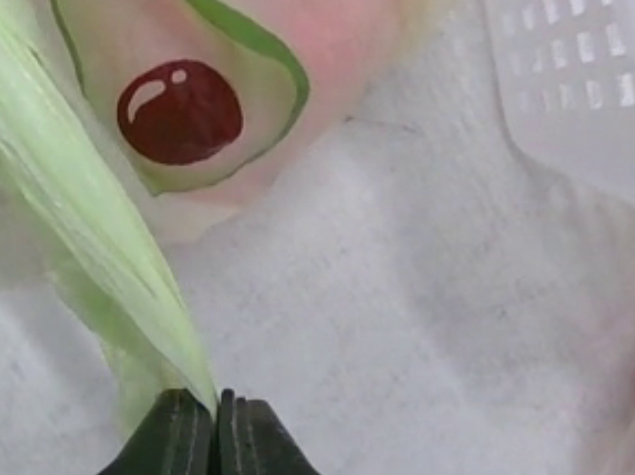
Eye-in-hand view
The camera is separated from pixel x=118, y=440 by 22.4 centimeters.
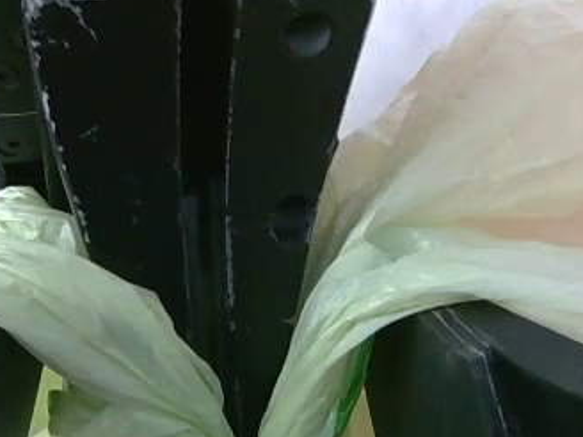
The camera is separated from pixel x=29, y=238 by 11.9 centimeters.
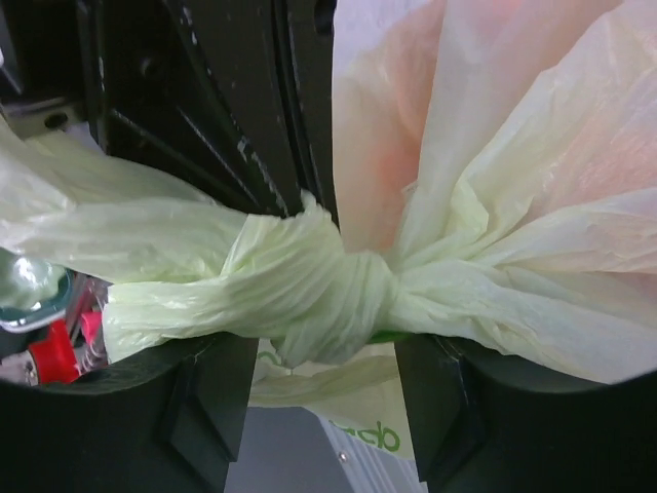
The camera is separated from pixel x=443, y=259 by 11.8 centimeters.
